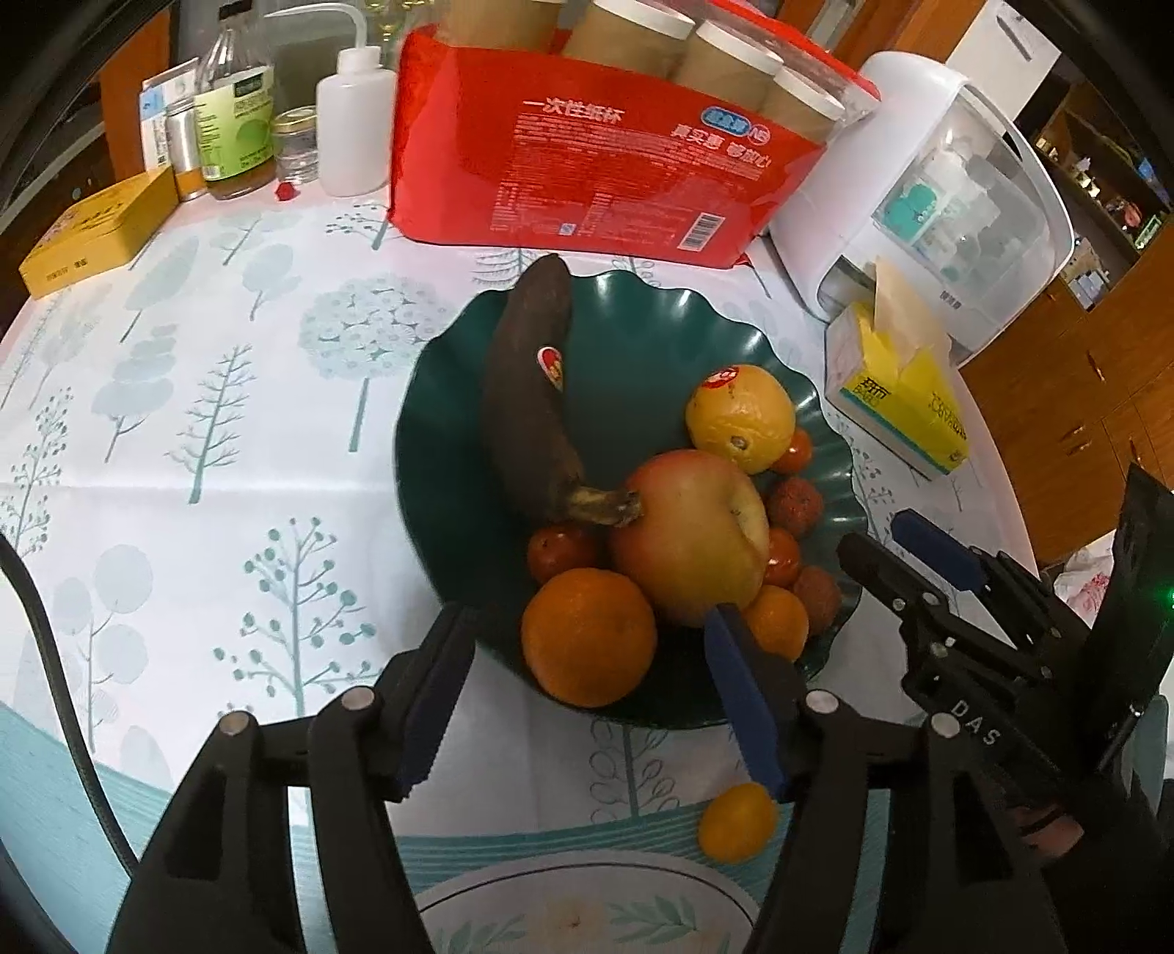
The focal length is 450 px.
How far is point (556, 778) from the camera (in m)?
0.15
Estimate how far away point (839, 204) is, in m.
0.26
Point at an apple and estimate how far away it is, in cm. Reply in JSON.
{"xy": [690, 536], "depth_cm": 14.1}
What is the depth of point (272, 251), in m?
0.22
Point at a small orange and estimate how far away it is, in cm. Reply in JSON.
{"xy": [736, 823], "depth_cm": 13.5}
